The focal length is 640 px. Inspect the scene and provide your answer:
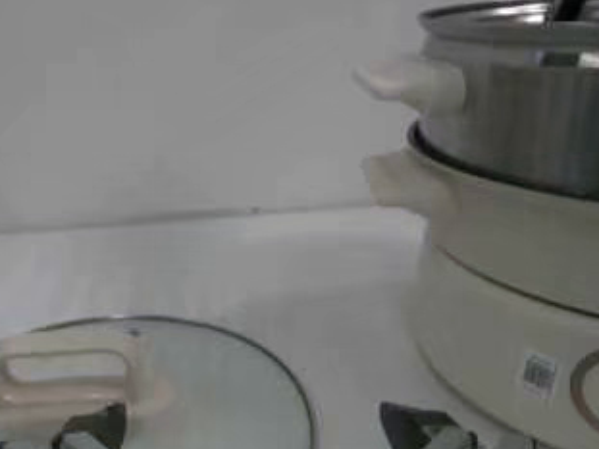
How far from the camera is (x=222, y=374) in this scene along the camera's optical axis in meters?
0.424

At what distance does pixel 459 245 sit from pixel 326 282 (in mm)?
217

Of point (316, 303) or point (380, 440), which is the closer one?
point (380, 440)

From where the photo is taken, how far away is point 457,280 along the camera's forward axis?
365mm

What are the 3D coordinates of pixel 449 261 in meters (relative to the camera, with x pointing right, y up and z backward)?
(0.083, -0.021, -0.372)

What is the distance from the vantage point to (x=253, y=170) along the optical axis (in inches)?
28.12

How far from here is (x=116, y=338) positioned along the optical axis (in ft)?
1.162

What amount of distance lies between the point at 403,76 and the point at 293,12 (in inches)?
13.86

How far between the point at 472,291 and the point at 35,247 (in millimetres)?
489

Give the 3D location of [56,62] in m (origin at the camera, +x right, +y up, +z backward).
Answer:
(-0.255, 0.170, -0.653)

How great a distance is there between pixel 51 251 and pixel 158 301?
18.5 cm

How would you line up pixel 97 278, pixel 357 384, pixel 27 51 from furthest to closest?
pixel 27 51 > pixel 97 278 > pixel 357 384

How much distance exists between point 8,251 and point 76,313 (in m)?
0.190

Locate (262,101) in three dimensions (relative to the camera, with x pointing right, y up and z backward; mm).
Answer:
(-41, 131, -691)

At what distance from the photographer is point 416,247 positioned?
2.072 feet

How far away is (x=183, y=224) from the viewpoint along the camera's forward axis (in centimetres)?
70.9

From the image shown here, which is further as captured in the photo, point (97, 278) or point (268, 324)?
point (97, 278)

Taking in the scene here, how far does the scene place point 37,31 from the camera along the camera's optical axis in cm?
64.1

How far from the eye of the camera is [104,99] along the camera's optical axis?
2.200 feet

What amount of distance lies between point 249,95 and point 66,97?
0.196m

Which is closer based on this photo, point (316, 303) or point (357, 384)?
point (357, 384)

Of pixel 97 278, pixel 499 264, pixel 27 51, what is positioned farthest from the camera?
pixel 27 51

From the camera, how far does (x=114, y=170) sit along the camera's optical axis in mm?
696
